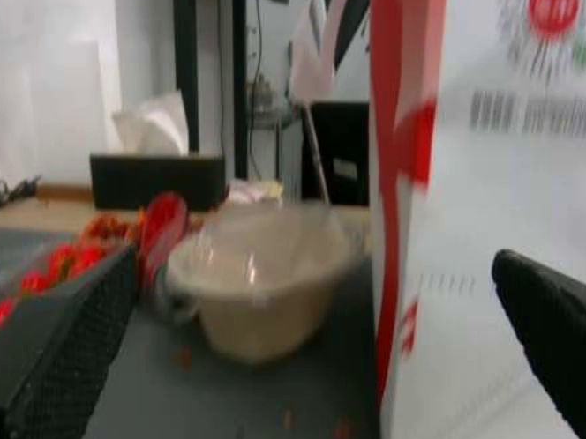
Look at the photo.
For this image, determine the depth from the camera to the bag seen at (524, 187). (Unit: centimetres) Estimated at 18.1 centimetres.
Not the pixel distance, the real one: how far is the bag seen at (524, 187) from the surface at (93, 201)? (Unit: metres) Approximately 0.826 metres.
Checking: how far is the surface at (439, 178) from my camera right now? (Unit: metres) It's roughly 0.185 metres from the lens.
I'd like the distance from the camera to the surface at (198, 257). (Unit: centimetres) That's 37.9 centimetres.
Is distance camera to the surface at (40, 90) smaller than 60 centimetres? No
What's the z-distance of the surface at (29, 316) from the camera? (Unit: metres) Looks like 0.085 metres.
